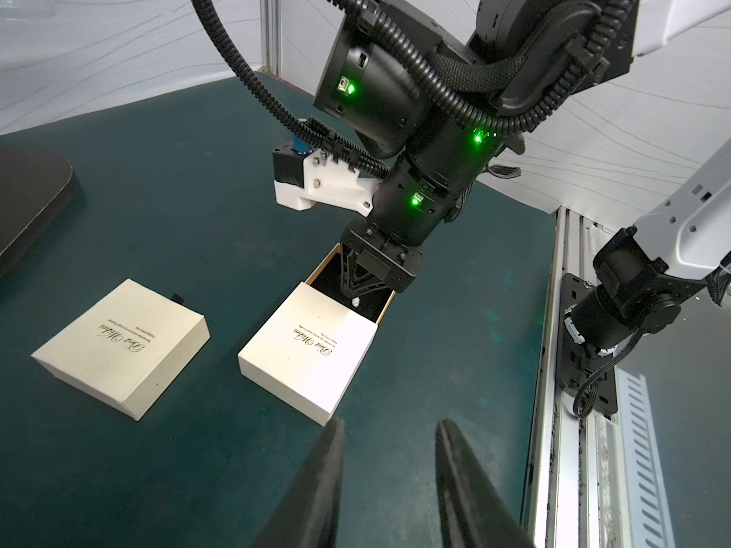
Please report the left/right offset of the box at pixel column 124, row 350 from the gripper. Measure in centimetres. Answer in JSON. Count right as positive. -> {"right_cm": -20.5}
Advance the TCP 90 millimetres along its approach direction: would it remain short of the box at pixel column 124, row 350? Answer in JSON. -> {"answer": true}
